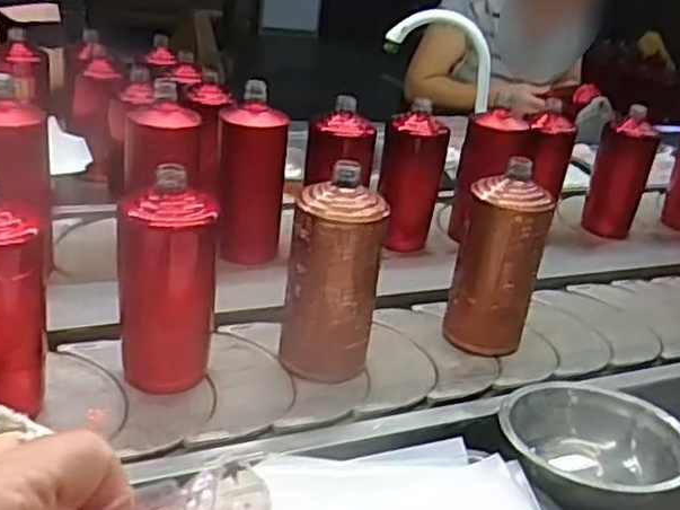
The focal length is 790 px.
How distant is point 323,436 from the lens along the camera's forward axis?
0.67 metres

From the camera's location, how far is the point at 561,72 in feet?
6.68

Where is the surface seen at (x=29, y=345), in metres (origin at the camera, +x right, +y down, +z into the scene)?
(-0.244, 0.072, 0.630)

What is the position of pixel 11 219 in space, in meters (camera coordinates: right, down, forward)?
(-0.247, -0.027, 0.602)

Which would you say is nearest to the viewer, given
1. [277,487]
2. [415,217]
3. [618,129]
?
[277,487]

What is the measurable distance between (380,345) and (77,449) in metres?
0.61

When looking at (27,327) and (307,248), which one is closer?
(27,327)

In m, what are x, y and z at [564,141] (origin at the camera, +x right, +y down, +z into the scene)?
(0.325, -0.164, 1.132)

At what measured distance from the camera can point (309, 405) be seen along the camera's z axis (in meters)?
0.71

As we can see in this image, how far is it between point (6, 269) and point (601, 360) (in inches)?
23.64

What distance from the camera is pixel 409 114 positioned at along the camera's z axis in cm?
104.7

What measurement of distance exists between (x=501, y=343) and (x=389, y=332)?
0.400 feet

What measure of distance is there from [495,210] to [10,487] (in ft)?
2.13

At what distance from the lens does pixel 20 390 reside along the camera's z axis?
637 mm

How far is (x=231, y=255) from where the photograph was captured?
0.98m

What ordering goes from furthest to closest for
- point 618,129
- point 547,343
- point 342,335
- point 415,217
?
point 618,129, point 415,217, point 547,343, point 342,335

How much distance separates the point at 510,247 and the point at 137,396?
38.6cm

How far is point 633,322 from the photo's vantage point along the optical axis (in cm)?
94.6

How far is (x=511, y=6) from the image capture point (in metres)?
2.08

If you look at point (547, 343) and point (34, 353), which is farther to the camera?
point (547, 343)

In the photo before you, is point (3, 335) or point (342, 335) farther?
point (342, 335)

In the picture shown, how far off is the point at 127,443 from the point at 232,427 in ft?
0.29

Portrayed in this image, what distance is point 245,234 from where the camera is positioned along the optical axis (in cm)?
97.7
